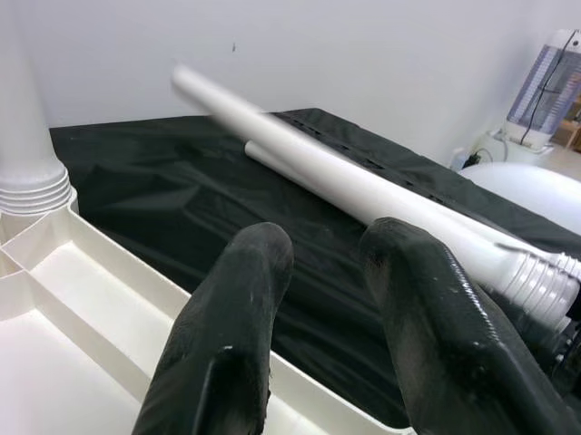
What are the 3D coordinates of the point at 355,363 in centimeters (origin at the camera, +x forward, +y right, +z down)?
(24.9, 4.1, 10.1)

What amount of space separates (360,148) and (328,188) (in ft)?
1.05

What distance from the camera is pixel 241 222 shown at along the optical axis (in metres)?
0.34

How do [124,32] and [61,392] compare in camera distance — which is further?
[124,32]

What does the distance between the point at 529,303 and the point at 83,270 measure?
0.29 m

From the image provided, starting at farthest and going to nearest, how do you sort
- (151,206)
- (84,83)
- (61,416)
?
1. (84,83)
2. (151,206)
3. (61,416)

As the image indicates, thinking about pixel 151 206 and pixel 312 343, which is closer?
pixel 312 343

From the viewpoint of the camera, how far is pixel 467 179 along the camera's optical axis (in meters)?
0.59

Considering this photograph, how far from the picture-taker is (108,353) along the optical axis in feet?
0.70

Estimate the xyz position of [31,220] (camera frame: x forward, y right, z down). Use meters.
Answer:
(0.266, -0.194, 0.003)

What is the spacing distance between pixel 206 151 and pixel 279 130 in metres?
0.16

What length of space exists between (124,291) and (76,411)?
0.08 m

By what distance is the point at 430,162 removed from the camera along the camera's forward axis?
0.62 m

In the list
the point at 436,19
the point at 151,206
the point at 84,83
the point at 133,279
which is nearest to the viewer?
the point at 133,279

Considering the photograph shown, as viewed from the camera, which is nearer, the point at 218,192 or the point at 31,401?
the point at 31,401

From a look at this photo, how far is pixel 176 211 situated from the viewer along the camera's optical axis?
322 millimetres

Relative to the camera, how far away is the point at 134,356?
210 millimetres

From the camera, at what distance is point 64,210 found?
27.8 cm

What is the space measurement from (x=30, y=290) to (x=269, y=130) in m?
0.22

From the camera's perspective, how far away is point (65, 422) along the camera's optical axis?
0.19 meters

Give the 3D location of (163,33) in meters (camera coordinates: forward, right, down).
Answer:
(0.478, -0.173, -0.241)

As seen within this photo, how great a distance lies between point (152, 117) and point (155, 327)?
37.5 centimetres

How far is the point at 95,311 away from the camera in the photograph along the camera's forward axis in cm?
22.8
